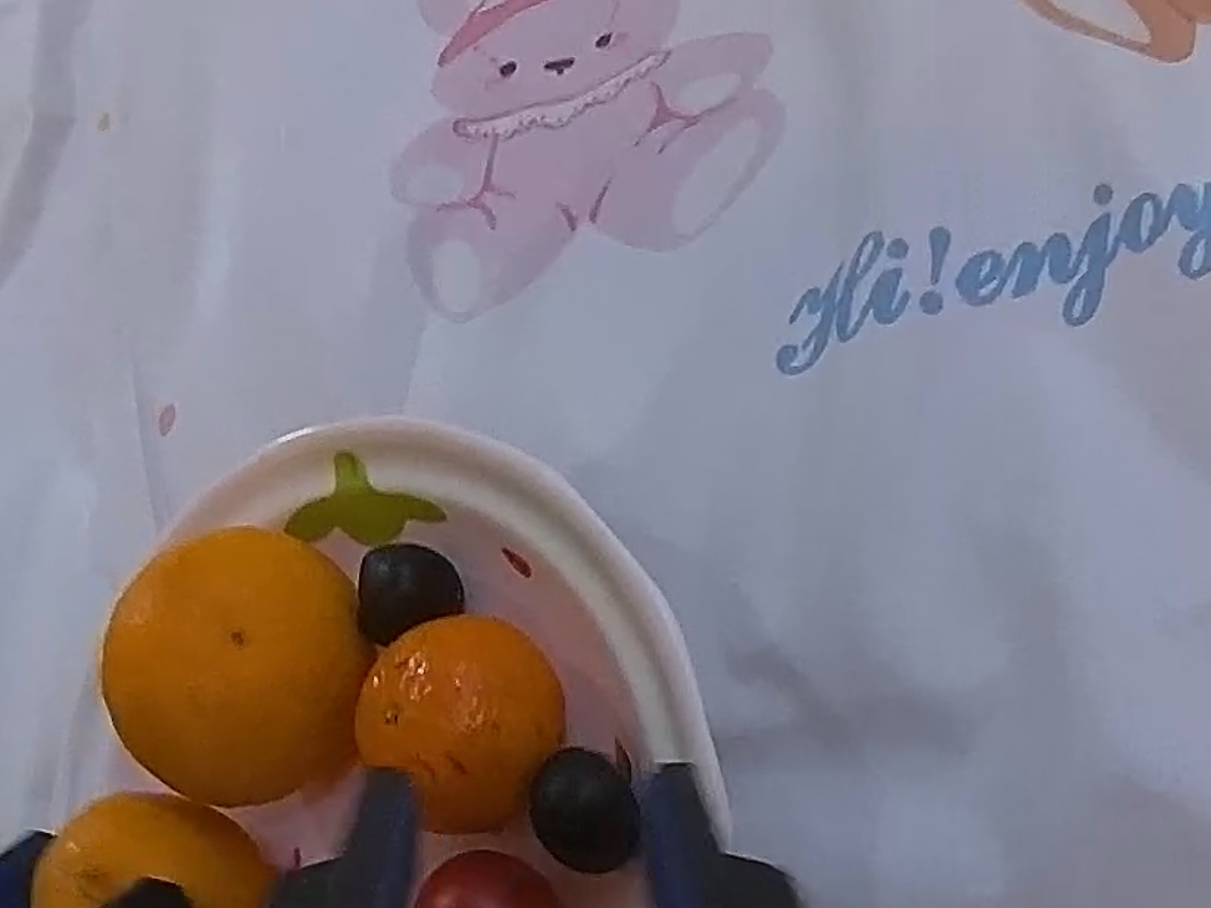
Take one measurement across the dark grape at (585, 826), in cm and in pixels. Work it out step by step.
Real size ≈ 2.4 cm
Opposite edges: (574, 746), (592, 875)
Size in pixels = √((592 - 574)² + (875 - 746)²) = 130 px
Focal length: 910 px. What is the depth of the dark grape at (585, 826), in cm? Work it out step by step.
Depth = focal length × real size / size in pixels = 910 × 2.4 / 130 = 16.8 cm
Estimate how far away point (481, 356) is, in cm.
21.4
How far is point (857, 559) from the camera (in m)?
0.15
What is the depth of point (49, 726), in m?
0.26
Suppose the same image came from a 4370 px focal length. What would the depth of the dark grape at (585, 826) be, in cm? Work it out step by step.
Depth = focal length × real size / size in pixels = 4370 × 2.4 / 130 = 80.7 cm
